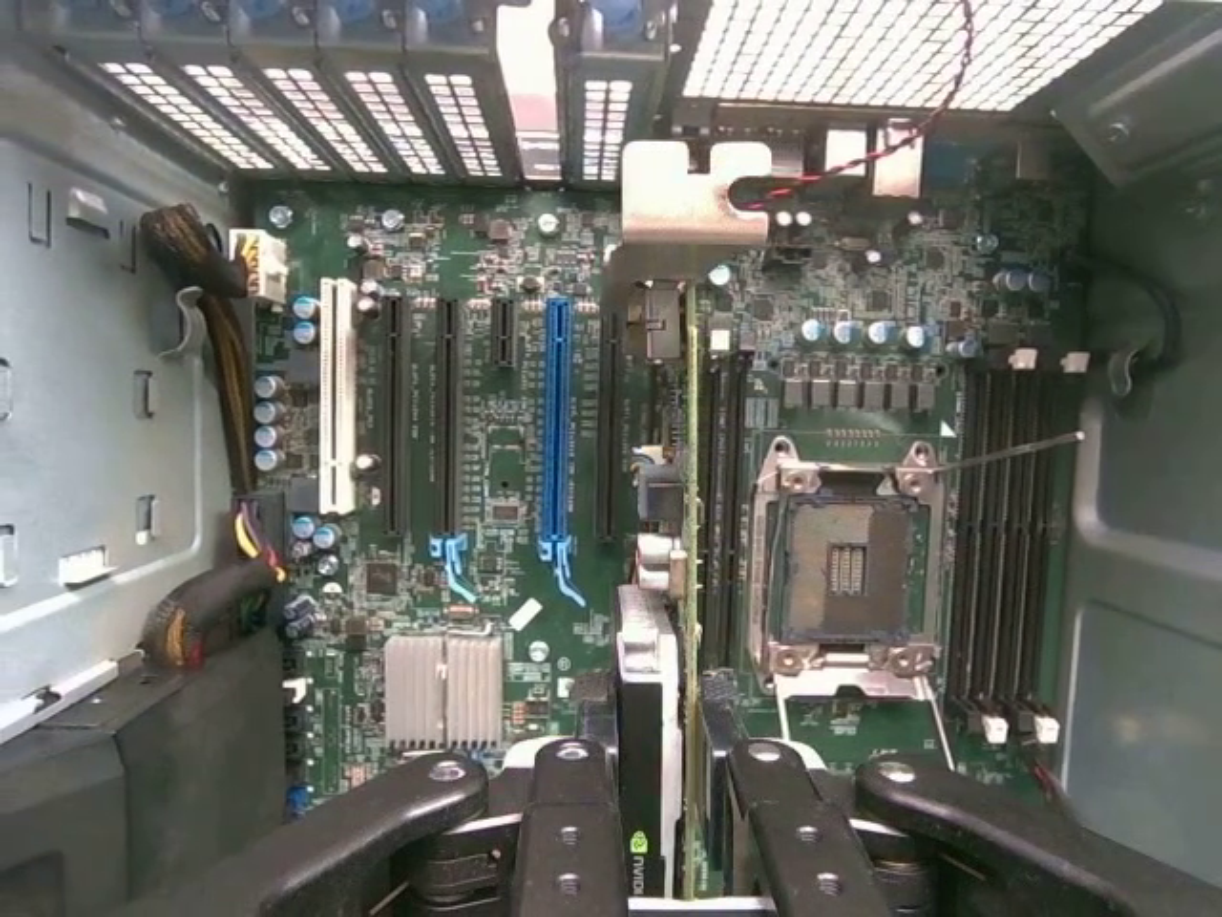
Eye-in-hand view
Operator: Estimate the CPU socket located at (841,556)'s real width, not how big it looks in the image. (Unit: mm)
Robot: 76 millimeters.
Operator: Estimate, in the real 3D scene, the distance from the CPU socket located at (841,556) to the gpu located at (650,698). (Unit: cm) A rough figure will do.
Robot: 19 centimeters.
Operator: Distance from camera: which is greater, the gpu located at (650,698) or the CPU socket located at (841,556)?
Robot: The CPU socket.
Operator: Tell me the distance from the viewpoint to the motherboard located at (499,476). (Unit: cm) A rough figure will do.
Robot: 29 centimeters.
